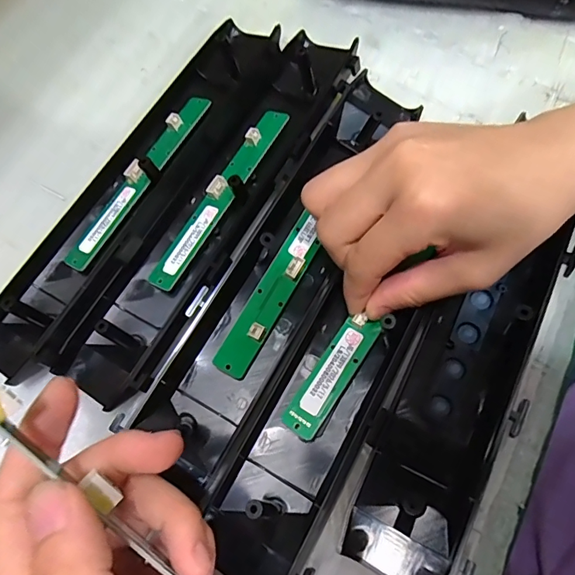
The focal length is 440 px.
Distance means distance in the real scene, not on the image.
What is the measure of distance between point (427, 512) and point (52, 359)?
8.10 inches

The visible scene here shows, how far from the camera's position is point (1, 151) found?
306 millimetres

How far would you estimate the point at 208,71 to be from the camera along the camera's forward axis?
0.31 metres

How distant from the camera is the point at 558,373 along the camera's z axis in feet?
0.81

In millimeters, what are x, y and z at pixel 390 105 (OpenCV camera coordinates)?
(69, -122, 296)

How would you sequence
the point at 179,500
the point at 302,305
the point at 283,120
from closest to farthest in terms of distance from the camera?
the point at 179,500
the point at 302,305
the point at 283,120

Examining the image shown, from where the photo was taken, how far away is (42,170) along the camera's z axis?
11.75 inches

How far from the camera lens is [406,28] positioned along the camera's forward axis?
323 millimetres

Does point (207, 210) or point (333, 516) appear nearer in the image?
point (333, 516)

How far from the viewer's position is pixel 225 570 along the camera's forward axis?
0.21 meters

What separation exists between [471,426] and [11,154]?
1.107ft

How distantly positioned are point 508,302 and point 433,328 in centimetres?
4.5

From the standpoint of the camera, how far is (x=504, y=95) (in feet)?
0.99

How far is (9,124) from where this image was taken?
1.030ft

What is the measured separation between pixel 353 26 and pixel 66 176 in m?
0.23

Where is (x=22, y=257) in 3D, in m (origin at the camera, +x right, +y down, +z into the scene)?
(-0.165, -0.019, 0.275)

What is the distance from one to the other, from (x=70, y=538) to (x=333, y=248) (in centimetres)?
15.1

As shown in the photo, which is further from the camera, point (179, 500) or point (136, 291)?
point (136, 291)

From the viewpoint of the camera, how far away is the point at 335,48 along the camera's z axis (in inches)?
12.29

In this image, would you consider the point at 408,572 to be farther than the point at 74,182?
No

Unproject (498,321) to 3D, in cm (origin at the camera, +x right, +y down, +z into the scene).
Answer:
(11.7, 1.9, 24.6)

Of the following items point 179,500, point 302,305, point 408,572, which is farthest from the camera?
point 302,305

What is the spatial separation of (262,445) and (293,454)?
17mm
